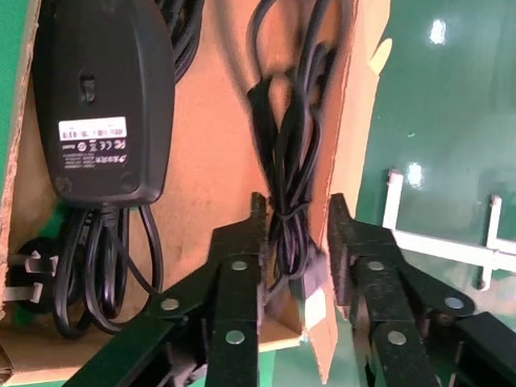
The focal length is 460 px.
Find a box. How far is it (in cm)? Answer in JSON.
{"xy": [215, 178], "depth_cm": 29.0}
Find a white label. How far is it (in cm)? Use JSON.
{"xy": [98, 127], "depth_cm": 19.2}
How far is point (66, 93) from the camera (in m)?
0.190
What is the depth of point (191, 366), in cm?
10.1
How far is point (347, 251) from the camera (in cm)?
11.7
